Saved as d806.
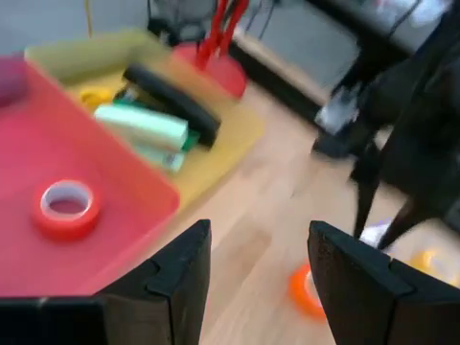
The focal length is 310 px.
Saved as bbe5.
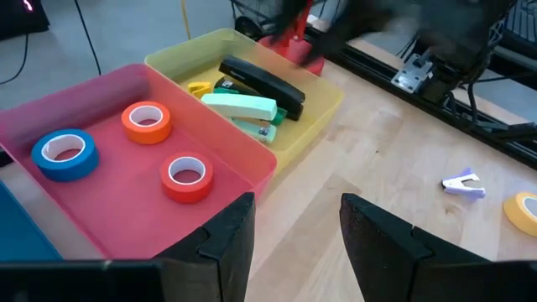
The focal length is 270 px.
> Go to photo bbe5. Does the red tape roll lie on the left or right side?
Left
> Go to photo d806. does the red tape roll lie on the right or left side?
Left
